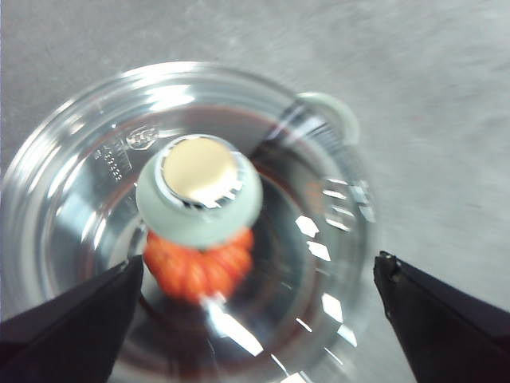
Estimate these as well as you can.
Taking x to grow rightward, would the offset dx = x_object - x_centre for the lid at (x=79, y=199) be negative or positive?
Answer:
negative
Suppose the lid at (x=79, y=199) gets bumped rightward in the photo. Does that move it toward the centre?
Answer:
yes
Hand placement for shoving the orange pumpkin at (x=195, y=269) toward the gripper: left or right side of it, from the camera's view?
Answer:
left
